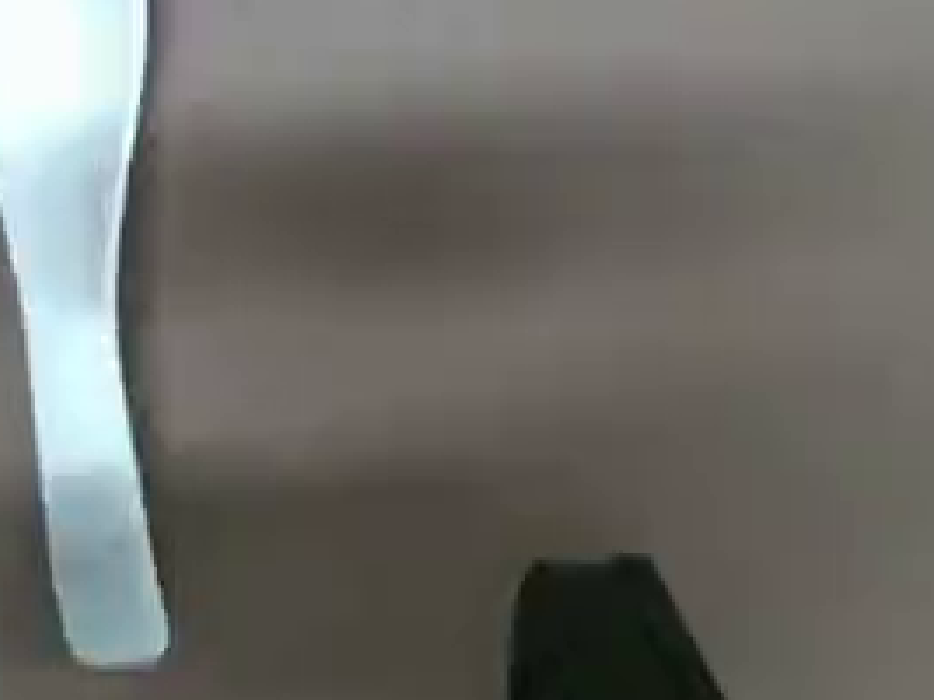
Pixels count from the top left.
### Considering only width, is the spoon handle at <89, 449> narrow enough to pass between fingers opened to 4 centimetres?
Yes.

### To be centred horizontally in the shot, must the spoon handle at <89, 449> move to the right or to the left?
Right.

